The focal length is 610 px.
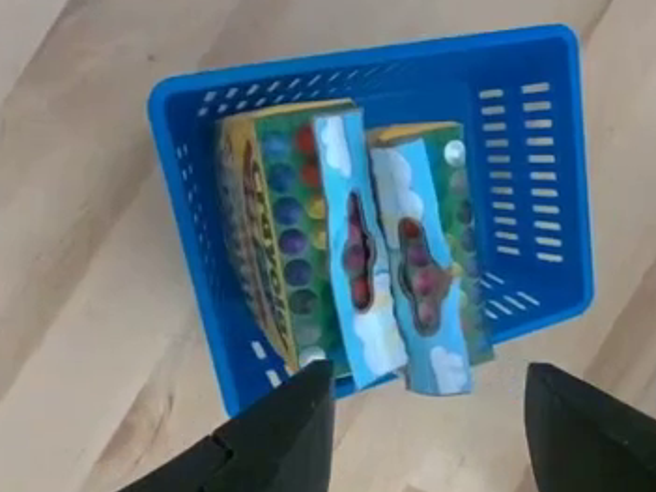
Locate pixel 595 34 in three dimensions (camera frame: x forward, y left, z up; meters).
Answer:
(0.288, -0.130, 0.103)

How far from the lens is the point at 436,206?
151 mm

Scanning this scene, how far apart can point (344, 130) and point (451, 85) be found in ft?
0.437

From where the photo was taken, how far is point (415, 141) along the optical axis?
149mm

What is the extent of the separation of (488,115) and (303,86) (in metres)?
0.098

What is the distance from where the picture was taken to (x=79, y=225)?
9.11 inches

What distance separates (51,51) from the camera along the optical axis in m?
0.220

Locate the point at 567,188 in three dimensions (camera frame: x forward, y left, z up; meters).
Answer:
(0.231, -0.094, 0.023)

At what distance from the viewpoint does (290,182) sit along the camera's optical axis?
149 millimetres

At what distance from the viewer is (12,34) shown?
0.709ft

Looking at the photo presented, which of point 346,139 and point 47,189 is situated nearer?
point 346,139

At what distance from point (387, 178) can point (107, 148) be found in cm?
12.4

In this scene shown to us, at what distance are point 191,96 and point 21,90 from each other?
0.074m

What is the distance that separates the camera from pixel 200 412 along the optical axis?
0.256 metres

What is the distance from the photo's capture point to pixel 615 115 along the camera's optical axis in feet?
0.984

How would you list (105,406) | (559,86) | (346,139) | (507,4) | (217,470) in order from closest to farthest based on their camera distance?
(217,470), (346,139), (559,86), (105,406), (507,4)

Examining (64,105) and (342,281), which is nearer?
(342,281)

